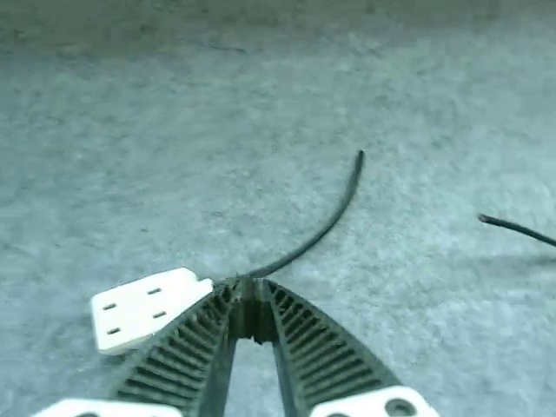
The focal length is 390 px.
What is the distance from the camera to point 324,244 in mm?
225

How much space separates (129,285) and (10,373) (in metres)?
0.08

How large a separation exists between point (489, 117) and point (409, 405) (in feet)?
0.76

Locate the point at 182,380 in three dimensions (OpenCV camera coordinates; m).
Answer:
(-0.023, 0.036, 0.083)

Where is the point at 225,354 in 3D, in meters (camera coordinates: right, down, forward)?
(-0.016, 0.036, 0.098)

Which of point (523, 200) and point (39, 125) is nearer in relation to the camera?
point (523, 200)

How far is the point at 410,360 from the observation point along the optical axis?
193mm

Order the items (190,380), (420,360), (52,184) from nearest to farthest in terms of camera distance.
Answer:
(190,380)
(420,360)
(52,184)

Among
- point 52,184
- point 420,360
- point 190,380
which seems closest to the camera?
point 190,380

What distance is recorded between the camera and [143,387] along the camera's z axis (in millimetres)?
80

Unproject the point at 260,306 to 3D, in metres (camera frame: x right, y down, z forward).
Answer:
(-0.009, 0.027, 0.111)

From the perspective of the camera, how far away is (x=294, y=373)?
0.280 ft

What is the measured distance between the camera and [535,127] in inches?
9.82

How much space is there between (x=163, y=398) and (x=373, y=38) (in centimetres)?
29.1

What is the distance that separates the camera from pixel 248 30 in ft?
1.03

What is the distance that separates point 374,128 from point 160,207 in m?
0.15

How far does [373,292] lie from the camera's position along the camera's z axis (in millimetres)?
210

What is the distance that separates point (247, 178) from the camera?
0.25 metres

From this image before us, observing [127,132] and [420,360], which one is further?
[127,132]

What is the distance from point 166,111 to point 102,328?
157 mm

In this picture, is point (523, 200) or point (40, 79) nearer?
point (523, 200)

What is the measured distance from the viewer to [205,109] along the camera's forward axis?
0.919ft

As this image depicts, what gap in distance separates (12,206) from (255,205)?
159mm
